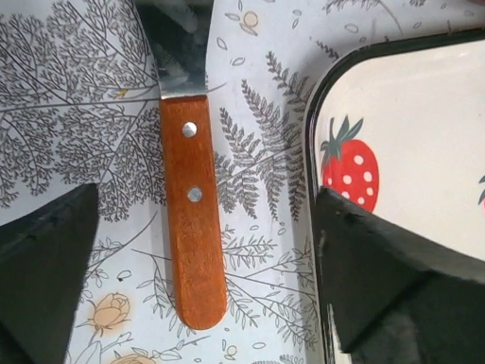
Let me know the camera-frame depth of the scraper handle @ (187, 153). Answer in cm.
18.8cm

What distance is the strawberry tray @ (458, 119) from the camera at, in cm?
24.4cm

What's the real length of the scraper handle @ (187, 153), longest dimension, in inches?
4.6in

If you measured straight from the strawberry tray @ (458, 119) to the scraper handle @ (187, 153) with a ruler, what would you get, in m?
0.171m

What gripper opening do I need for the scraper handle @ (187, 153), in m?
0.023m

